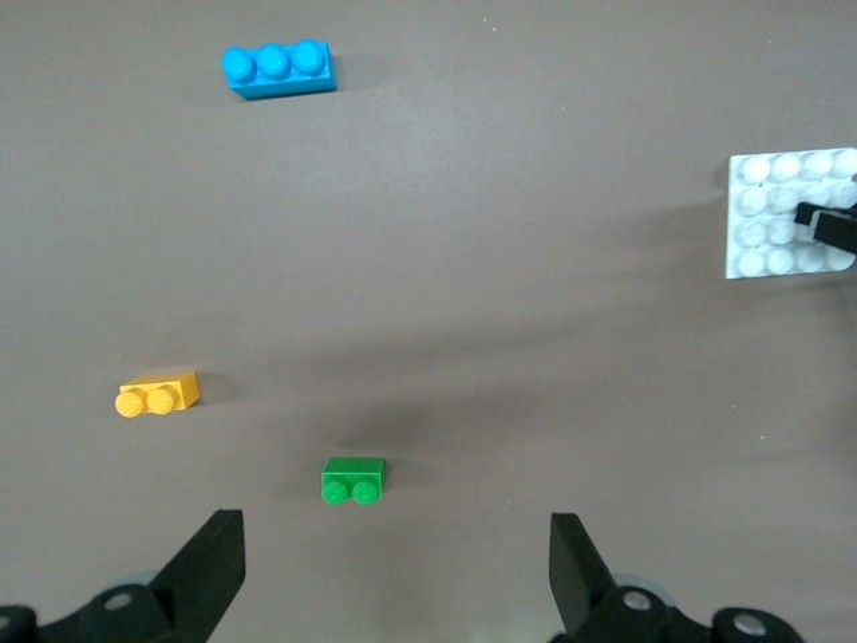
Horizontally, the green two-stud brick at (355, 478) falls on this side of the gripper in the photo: left
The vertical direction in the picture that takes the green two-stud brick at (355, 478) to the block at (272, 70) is up.
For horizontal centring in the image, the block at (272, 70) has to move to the right.
